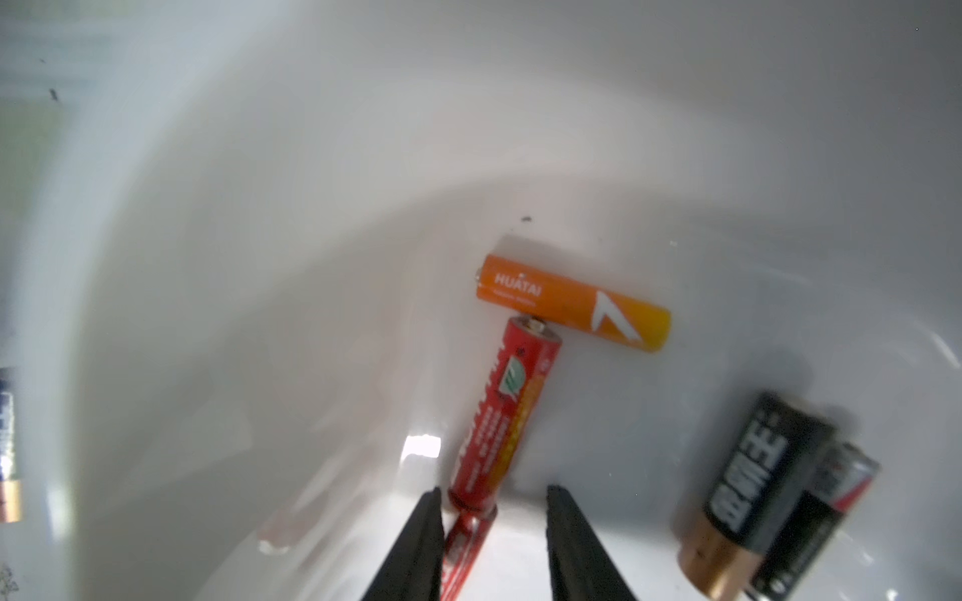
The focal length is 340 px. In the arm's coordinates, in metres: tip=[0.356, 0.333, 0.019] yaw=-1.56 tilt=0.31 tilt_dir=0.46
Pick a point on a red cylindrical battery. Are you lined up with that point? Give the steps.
Red cylindrical battery: pixel (500, 411)
Spot straight below the gripper: (486, 502)
Offset right in the image: about 0.004 m
Offset up in the image: about 0.028 m
Image right, in the arm's axes = (cos(yaw), sin(yaw)) = (cos(-1.56), sin(-1.56)) = (0.011, -1.000)
Image up, in the arm's axes = (-sin(yaw), cos(yaw)) = (1.000, 0.011)
Move = offset right * image right + offset up * image up = 0.004 * (0.011, -1.000) + 0.028 * (1.000, 0.011) = (0.028, -0.004) m
New position = tip + move = (0.356, 0.333) + (0.028, -0.004) = (0.384, 0.329) m
Distance to move = sqrt(0.028^2 + (-0.004)^2) = 0.028 m
Lined up (within 0.02 m)? 0.028 >= 0.02, so no
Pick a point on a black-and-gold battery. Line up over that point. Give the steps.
Black-and-gold battery: pixel (749, 484)
Spot straight below the gripper: (486, 502)
Offset right in the image: about 0.065 m
Offset up in the image: about 0.013 m
Image right, in the arm's axes = (cos(yaw), sin(yaw)) = (cos(-1.56), sin(-1.56)) = (0.011, -1.000)
Image up, in the arm's axes = (-sin(yaw), cos(yaw)) = (1.000, 0.011)
Move = offset right * image right + offset up * image up = 0.065 * (0.011, -1.000) + 0.013 * (1.000, 0.011) = (0.014, -0.065) m
New position = tip + move = (0.356, 0.333) + (0.014, -0.065) = (0.370, 0.268) m
Distance to move = sqrt(0.014^2 + (-0.065)^2) = 0.066 m
Lined up already (within 0.02 m)? 0.066 >= 0.02, so no
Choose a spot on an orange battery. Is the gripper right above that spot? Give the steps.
Orange battery: pixel (572, 307)
Spot straight below the gripper: (486, 502)
Offset right in the image: about 0.022 m
Offset up in the image: about 0.053 m
Image right, in the arm's axes = (cos(yaw), sin(yaw)) = (cos(-1.56), sin(-1.56)) = (0.011, -1.000)
Image up, in the arm's axes = (-sin(yaw), cos(yaw)) = (1.000, 0.011)
Move = offset right * image right + offset up * image up = 0.022 * (0.011, -1.000) + 0.053 * (1.000, 0.011) = (0.053, -0.021) m
New position = tip + move = (0.356, 0.333) + (0.053, -0.021) = (0.409, 0.312) m
Distance to move = sqrt(0.053^2 + (-0.021)^2) = 0.057 m
Lined up (within 0.02 m)? 0.057 >= 0.02, so no
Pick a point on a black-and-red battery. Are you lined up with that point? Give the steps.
Black-and-red battery: pixel (819, 520)
Spot straight below the gripper: (486, 502)
Offset right in the image: about 0.082 m
Offset up in the image: about 0.005 m, ignoring height (the point only appears below the landing spot because of the viewpoint)
Image right, in the arm's axes = (cos(yaw), sin(yaw)) = (cos(-1.56), sin(-1.56)) = (0.011, -1.000)
Image up, in the arm's axes = (-sin(yaw), cos(yaw)) = (1.000, 0.011)
Move = offset right * image right + offset up * image up = 0.082 * (0.011, -1.000) + 0.005 * (1.000, 0.011) = (0.006, -0.082) m
New position = tip + move = (0.356, 0.333) + (0.006, -0.082) = (0.362, 0.251) m
Distance to move = sqrt(0.006^2 + (-0.082)^2) = 0.082 m
Lined up (within 0.02 m)? 0.082 >= 0.02, so no
